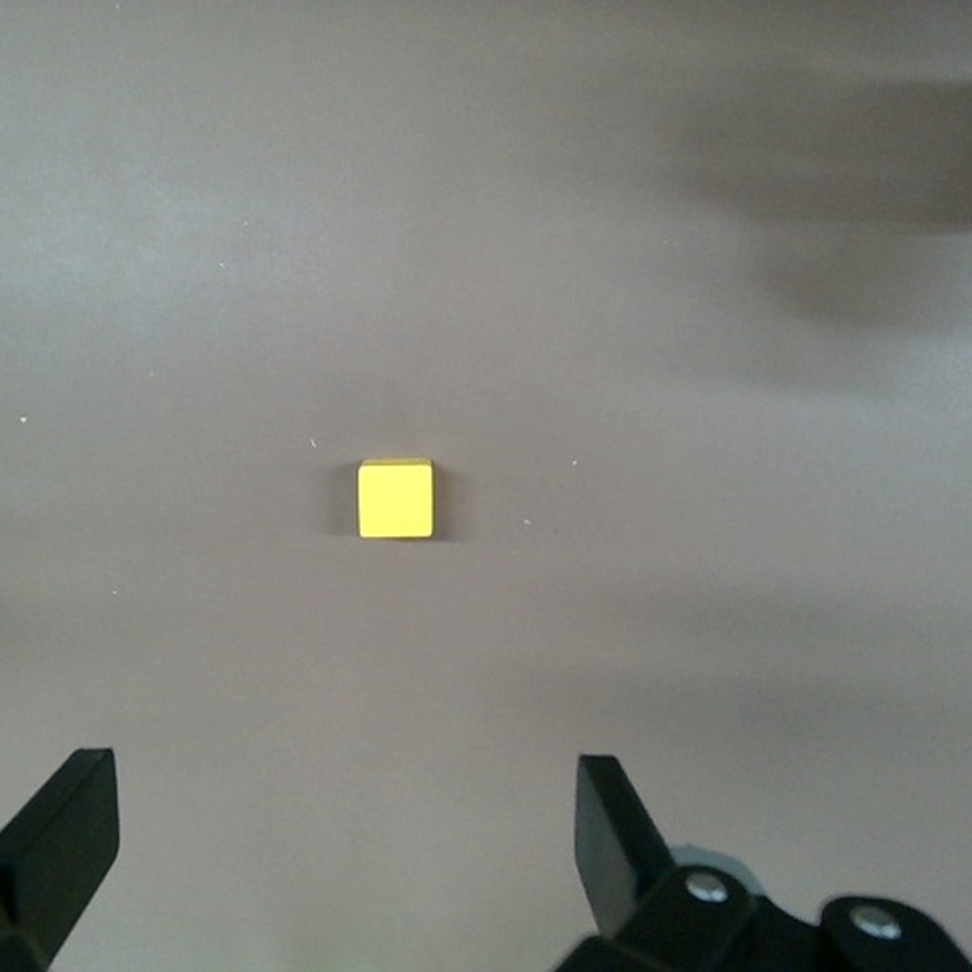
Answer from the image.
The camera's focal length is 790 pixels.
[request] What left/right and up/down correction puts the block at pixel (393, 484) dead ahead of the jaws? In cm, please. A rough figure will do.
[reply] right: 1 cm; up: 2 cm
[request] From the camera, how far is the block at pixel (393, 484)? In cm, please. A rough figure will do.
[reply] 53 cm
